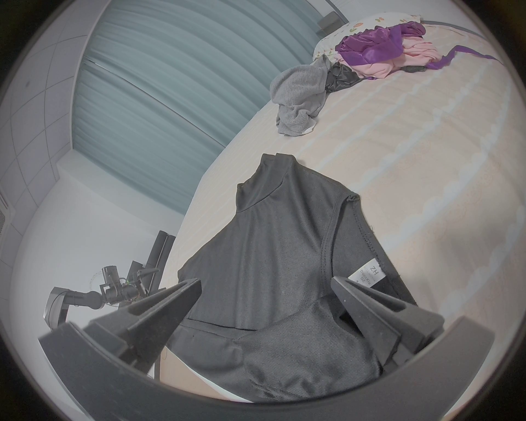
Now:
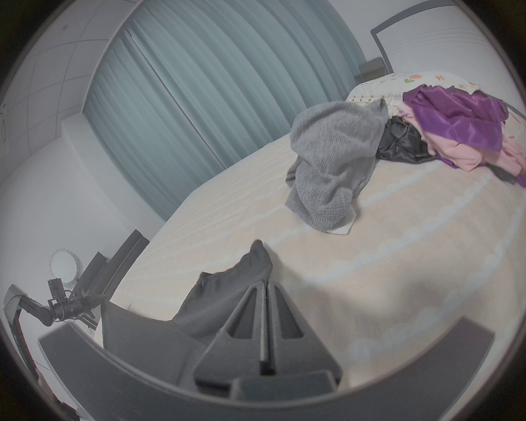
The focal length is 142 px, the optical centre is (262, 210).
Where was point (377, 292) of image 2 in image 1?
[327, 140]
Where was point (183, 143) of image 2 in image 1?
[181, 138]
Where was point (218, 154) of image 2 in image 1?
[216, 138]
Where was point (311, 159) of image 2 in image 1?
[283, 102]
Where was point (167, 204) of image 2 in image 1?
[182, 199]
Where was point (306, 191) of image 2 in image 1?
[285, 117]
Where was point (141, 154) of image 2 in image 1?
[144, 161]
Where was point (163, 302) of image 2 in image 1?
[216, 228]
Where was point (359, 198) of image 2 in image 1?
[318, 116]
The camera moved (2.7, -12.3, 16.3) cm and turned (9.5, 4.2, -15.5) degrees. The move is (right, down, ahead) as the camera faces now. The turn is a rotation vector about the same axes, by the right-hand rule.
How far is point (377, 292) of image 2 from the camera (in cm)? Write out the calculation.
In image 1: (327, 140)
Lens distortion: too large to triangulate
Depth ≈ 9.1 cm
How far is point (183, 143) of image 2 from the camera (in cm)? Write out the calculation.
In image 1: (181, 138)
Lens distortion: too large to triangulate
Depth ≈ 137.3 cm
